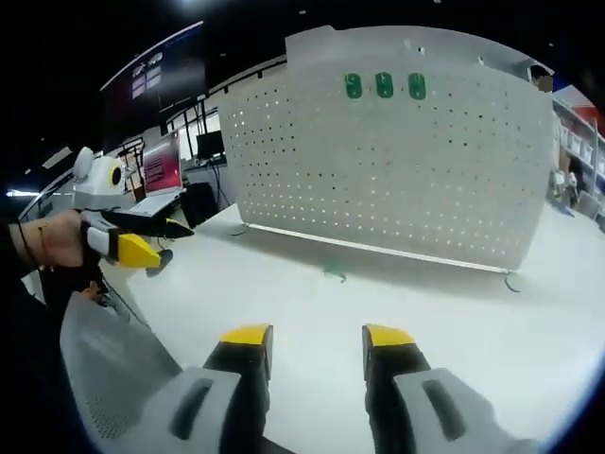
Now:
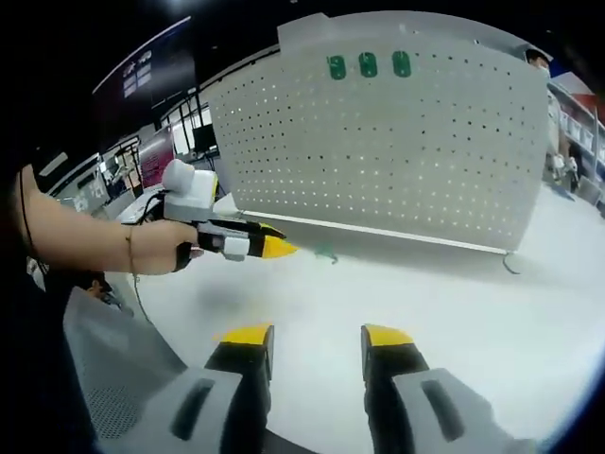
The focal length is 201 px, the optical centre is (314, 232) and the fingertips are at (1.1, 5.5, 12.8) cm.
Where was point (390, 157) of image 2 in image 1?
[398, 177]
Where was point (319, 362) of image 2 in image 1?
[319, 372]
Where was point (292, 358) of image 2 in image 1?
[291, 368]
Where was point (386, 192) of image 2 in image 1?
[392, 211]
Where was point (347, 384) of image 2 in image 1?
[347, 389]
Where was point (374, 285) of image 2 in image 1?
[377, 302]
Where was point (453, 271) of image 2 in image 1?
[454, 290]
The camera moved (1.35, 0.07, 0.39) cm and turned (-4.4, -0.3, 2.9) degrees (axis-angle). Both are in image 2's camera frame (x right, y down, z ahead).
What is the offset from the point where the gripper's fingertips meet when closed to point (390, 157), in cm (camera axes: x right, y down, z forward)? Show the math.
Match in image 1: (398, 177)
Lens distortion: small
With the camera's turn undone = (398, 177) rotated by (4.4, 0.3, -2.9) degrees = (398, 156)
Shift in x = 398 - 390 = 8 px, too small to triangulate
Depth ≈ 29.5 cm
Right of the camera ≈ 12.5 cm
Down from the camera ≈ -12.3 cm
Offset = (right, down, depth) - fingertips = (12.5, -12.3, 29.5) - (1.1, 5.5, 12.8) = (11.4, -17.8, 16.7) cm
Between the fingers? no
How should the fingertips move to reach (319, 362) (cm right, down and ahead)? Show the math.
Match in image 1: (319, 372)
Lens distortion: too large to triangulate
Depth ≈ 19.9 cm
Right of the camera ≈ 0.5 cm
Down from the camera ≈ 15.3 cm
Offset = (right, down, depth) - fingertips = (0.5, 15.3, 19.9) - (1.1, 5.5, 12.8) = (-0.6, 9.8, 7.1) cm
Between the fingers? no
